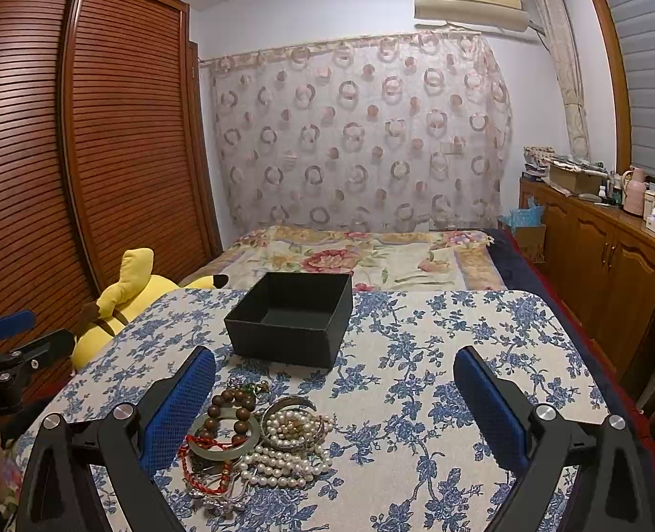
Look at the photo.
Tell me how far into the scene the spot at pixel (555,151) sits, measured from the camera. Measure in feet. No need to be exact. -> 5 ft.
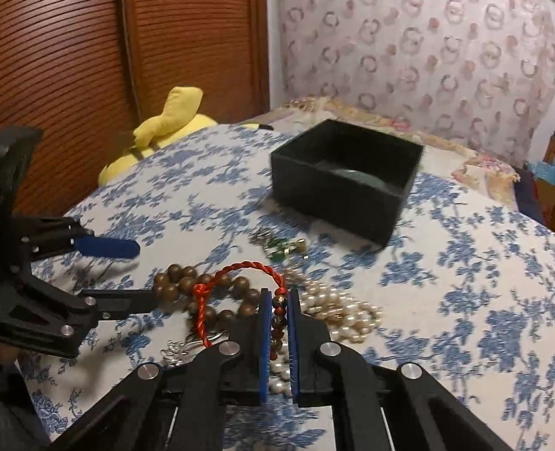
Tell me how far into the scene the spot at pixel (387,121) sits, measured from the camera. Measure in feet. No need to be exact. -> 4 ft.
